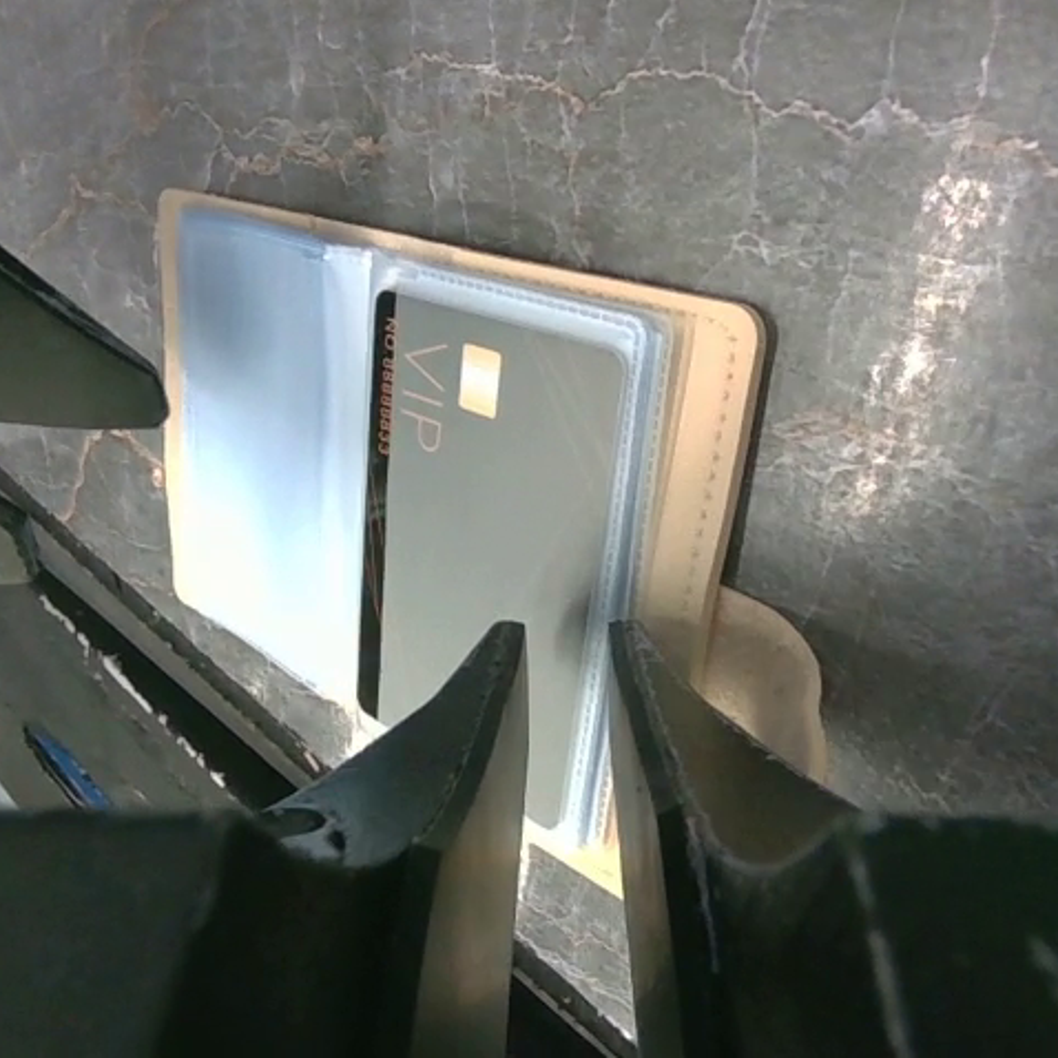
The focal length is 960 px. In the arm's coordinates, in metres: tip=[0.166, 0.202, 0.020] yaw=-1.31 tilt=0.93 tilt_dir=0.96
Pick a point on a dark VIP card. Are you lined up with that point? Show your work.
Dark VIP card: pixel (494, 428)
Spot straight below the gripper: (593, 631)
Gap right in the picture ≈ -0.021 m
Gap up in the picture ≈ 0.031 m
Picture right, in the arm's axes = (cos(yaw), sin(yaw)) = (cos(-1.31), sin(-1.31)) = (0.258, -0.966)
Picture up, in the arm's axes = (-sin(yaw), cos(yaw)) = (0.966, 0.258)
Move = gap right * picture right + gap up * picture up = -0.021 * (0.258, -0.966) + 0.031 * (0.966, 0.258) = (0.025, 0.028) m
Target = tip + move = (0.166, 0.202) + (0.025, 0.028) = (0.191, 0.230) m
Distance to move = sqrt(0.025^2 + 0.028^2) = 0.038 m
Lined up (within 0.02 m)? 0.038 >= 0.02, so no
